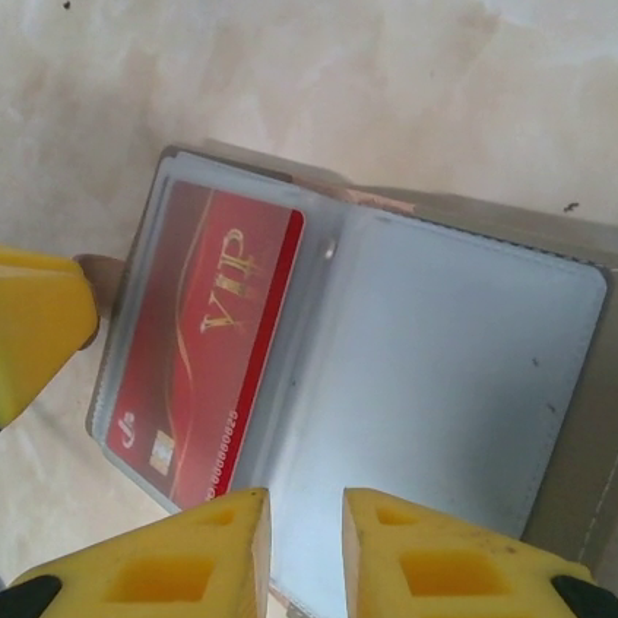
### What is the lateral distance, with direction, from the gripper tips to the red card at (x=227, y=247)?
Left by 2.1 cm.

### What's the offset between my fingertips and the grey bifold card holder at (x=471, y=364), per axis of my own frame?
Right by 3.3 cm; up by 1.0 cm; forward by 2.9 cm.

### How far ahead of your fingertips is the red card at (x=227, y=247), counting only the way the gripper faces?
7.4 cm.

